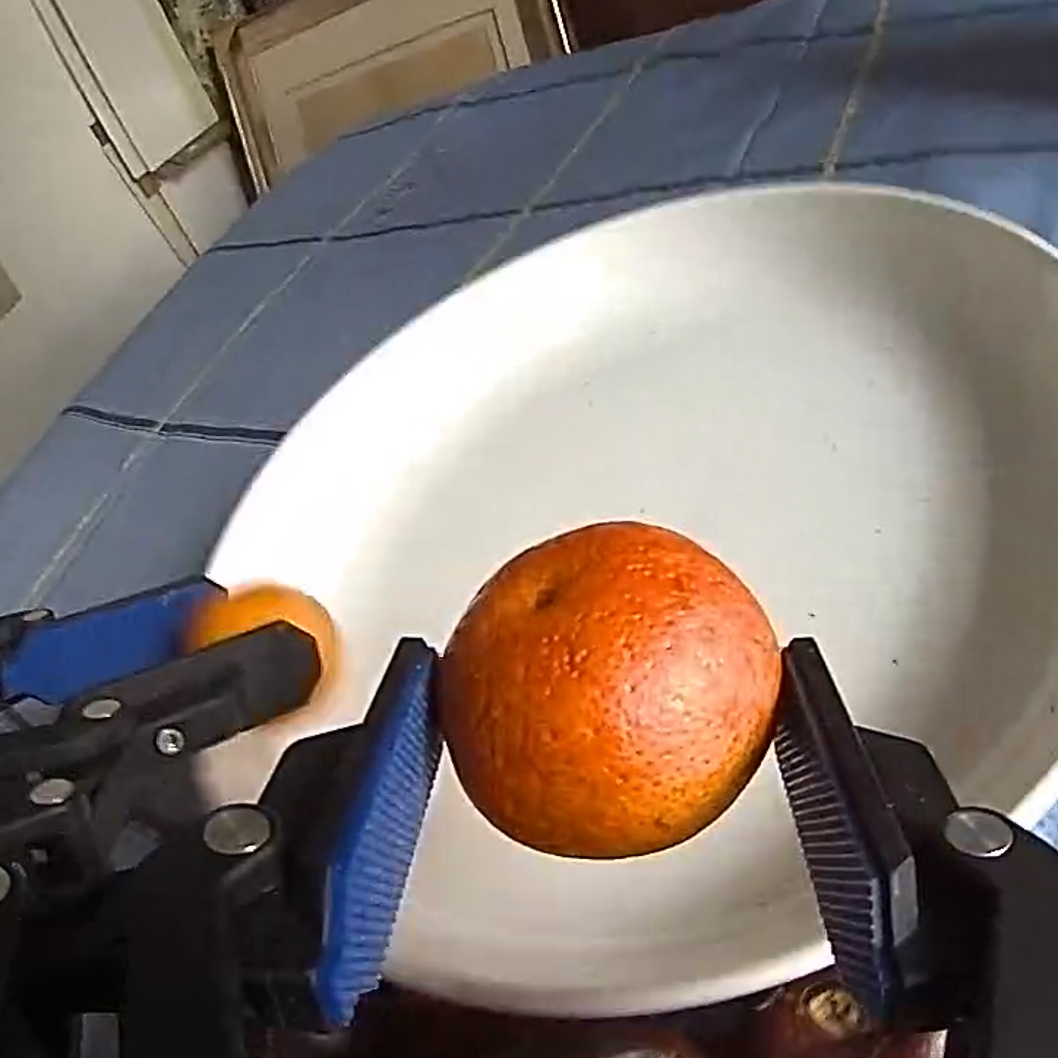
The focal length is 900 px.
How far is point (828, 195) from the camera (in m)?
0.278
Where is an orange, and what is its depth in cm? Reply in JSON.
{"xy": [615, 668], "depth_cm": 10.6}
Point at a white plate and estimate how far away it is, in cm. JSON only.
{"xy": [875, 397], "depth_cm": 24.6}
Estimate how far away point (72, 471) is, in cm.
43.4
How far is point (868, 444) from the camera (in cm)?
23.6
